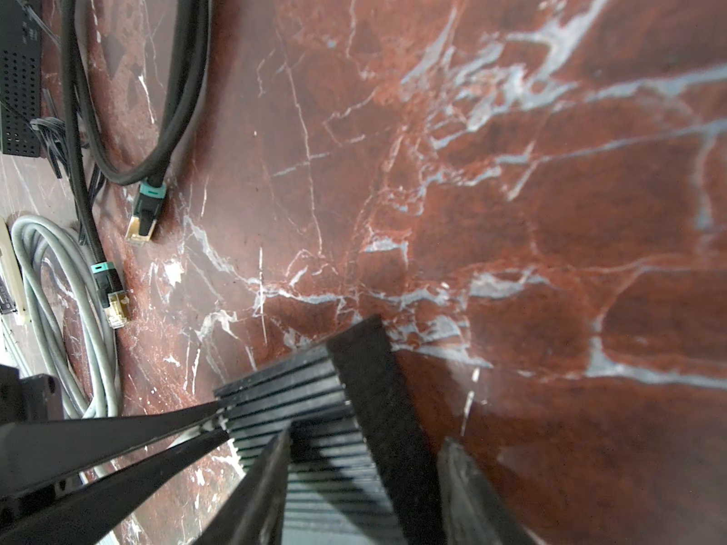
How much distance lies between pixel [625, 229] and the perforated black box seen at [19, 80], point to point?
About 0.42 metres.
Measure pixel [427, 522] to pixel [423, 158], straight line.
About 0.10 metres.
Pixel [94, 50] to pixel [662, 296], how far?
About 0.30 metres.
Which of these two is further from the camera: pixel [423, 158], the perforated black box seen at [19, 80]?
The perforated black box seen at [19, 80].
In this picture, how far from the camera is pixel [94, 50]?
About 0.20 metres.
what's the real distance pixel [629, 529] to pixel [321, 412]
About 0.08 metres.
